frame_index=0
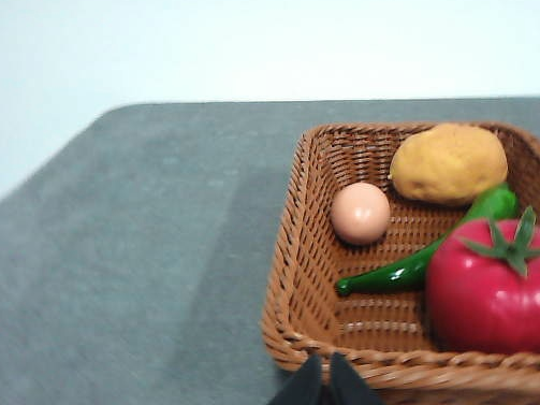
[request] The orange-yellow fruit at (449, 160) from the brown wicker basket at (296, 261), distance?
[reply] 170 millimeters
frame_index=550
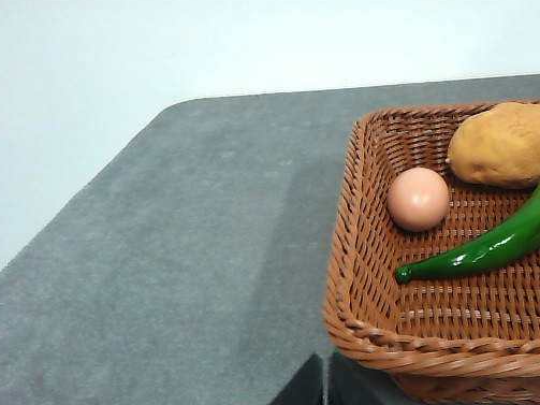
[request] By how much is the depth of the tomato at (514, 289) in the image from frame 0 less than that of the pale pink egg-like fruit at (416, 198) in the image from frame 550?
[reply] 109 millimeters
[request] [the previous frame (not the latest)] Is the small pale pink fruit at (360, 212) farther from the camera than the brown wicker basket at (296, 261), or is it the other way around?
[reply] the small pale pink fruit
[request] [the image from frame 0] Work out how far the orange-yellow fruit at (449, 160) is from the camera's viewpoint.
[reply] 370 millimeters
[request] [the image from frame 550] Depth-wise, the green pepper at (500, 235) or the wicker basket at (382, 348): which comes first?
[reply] the wicker basket
